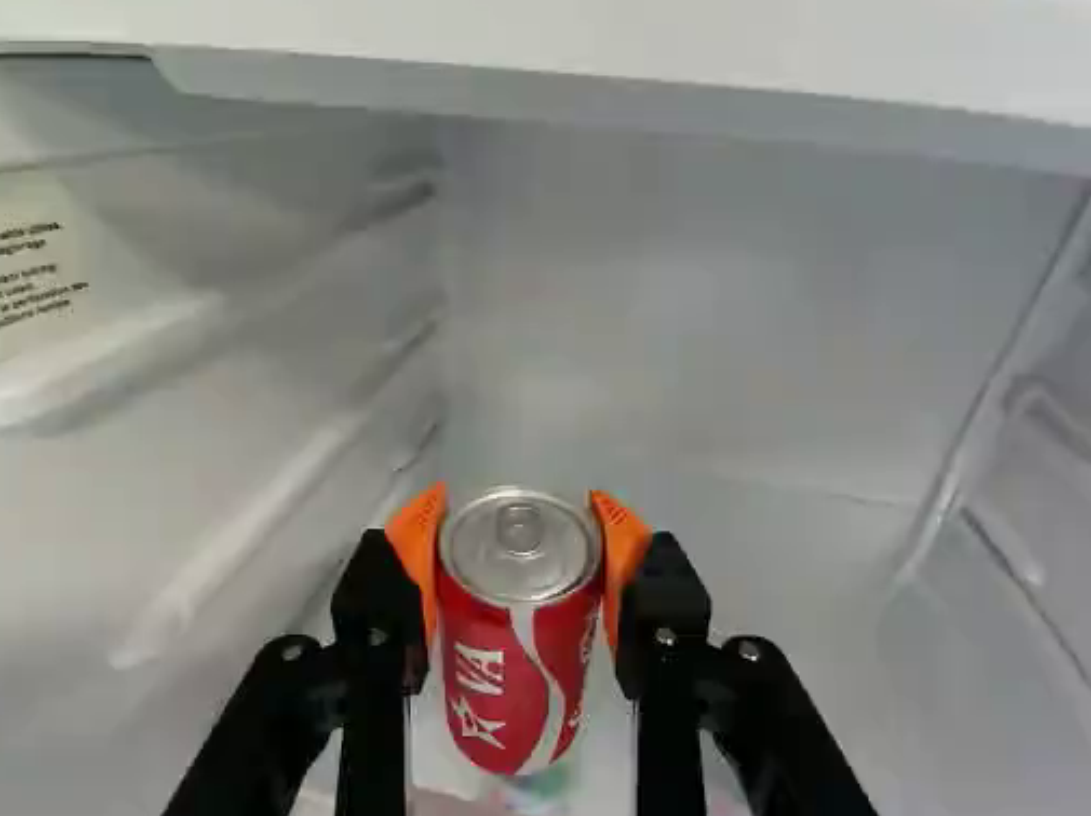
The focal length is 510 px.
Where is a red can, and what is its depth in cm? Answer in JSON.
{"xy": [517, 549], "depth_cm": 16.0}
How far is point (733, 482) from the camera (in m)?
0.40
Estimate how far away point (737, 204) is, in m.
0.32
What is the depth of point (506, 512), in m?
0.17
